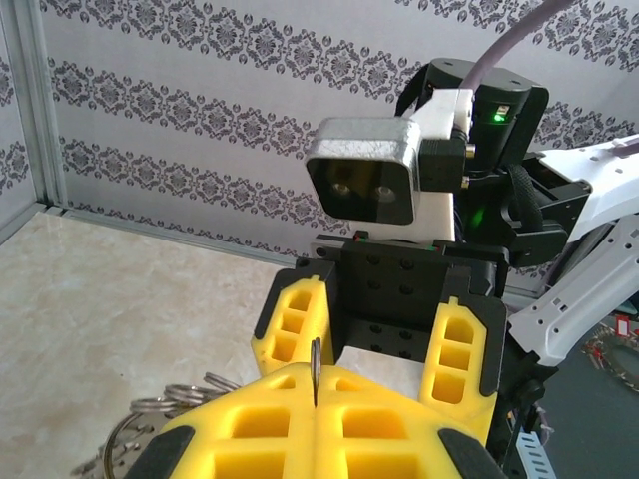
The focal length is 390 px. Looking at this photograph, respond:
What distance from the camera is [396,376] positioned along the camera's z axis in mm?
578

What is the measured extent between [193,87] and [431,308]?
58.3 centimetres

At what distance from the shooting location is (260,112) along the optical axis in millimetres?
651

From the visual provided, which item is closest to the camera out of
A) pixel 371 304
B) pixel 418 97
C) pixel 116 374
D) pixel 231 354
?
pixel 371 304

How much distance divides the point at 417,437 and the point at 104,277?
0.630 m

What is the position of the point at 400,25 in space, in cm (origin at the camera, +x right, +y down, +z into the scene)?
(12.8, -31.6, 56.7)

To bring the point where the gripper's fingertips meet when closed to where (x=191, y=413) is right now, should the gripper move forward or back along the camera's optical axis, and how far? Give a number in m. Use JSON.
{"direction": "back", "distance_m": 0.025}

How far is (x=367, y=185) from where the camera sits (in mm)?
148

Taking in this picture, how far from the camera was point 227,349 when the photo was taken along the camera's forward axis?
0.546 m

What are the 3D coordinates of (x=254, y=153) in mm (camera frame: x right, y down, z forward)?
(-104, -158, 694)

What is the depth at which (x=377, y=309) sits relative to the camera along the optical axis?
8.09 inches

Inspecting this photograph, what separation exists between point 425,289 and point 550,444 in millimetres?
526

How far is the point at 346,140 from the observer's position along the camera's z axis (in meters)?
0.145

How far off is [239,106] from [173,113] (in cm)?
11.5

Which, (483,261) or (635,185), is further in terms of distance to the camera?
(635,185)

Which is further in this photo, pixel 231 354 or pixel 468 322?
pixel 231 354

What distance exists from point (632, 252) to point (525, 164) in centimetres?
20.2

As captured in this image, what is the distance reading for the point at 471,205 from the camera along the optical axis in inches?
10.60

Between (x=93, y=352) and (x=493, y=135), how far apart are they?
0.510 m

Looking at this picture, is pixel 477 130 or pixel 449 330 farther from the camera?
pixel 477 130

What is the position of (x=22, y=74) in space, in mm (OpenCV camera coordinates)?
(-456, -265, 610)

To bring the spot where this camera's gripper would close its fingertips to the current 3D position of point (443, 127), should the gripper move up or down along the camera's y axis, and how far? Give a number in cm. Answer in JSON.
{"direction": "up", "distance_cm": 7.7}

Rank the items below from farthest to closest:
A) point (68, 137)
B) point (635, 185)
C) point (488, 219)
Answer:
point (68, 137)
point (635, 185)
point (488, 219)

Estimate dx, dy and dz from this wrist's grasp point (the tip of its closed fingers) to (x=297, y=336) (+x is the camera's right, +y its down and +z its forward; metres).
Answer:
(-0.008, 0.006, 0.074)

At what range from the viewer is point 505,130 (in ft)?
0.703

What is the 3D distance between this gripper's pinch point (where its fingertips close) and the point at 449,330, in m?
0.082

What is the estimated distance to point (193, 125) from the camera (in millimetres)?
669
